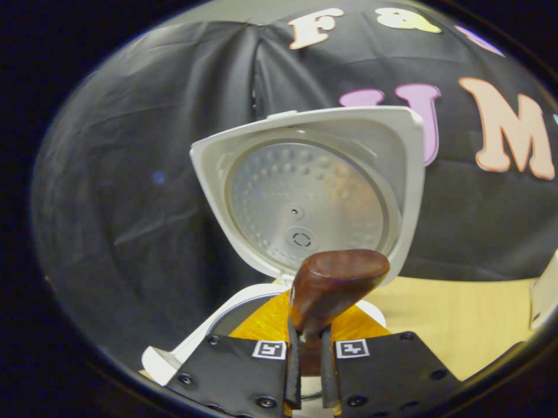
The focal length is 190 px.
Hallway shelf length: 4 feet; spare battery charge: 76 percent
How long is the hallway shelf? 4 feet
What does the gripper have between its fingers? A reddish-brown handle-like object
For this image, is the camera closer to the surface at (193, 111) or not, when compared with the spot near (332, 288)? Reply YES or NO. NO
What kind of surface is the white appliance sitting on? It is sitting on a pale, wood-coloured table.
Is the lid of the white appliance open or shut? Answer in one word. Open
